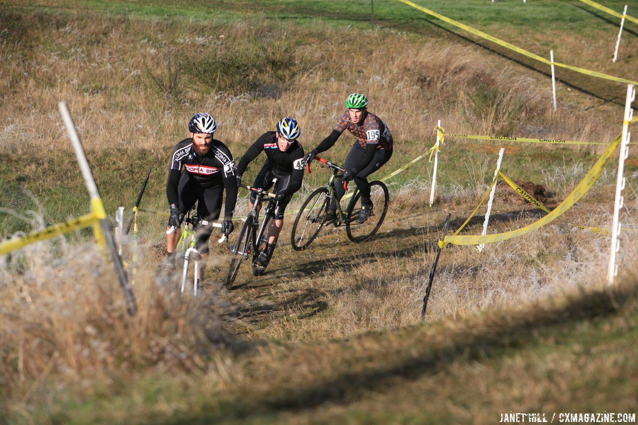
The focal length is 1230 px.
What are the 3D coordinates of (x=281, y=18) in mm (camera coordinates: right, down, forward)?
(-1681, -8777, 55594)

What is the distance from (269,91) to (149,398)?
118 ft

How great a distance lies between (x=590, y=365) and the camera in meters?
6.81

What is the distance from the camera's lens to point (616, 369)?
6.76 meters

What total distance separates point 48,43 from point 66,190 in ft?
58.9

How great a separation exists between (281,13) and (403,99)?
1670 centimetres

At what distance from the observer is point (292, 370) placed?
743 cm

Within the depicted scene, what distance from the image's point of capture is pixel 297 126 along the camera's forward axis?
16.7m

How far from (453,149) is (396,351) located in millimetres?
27686

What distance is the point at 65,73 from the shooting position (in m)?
39.3

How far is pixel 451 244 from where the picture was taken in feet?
66.1

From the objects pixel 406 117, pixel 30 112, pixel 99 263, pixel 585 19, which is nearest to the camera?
pixel 99 263

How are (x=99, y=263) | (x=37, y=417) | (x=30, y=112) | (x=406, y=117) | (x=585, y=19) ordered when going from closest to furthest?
(x=37, y=417) < (x=99, y=263) < (x=30, y=112) < (x=406, y=117) < (x=585, y=19)

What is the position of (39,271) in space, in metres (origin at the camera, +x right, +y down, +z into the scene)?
(-1.89, 0.40, 8.27)

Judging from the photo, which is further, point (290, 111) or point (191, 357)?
point (290, 111)

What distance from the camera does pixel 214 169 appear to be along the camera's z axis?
49.9ft

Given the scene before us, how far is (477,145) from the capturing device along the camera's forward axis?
3622 cm

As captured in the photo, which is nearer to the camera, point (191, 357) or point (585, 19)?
point (191, 357)

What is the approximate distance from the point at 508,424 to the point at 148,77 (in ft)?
111

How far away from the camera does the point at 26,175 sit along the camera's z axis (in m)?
26.7

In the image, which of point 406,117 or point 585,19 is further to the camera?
point 585,19

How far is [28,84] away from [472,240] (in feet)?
84.0

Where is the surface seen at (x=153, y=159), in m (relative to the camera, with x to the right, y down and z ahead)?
(-4.04, -1.29, 29.94)
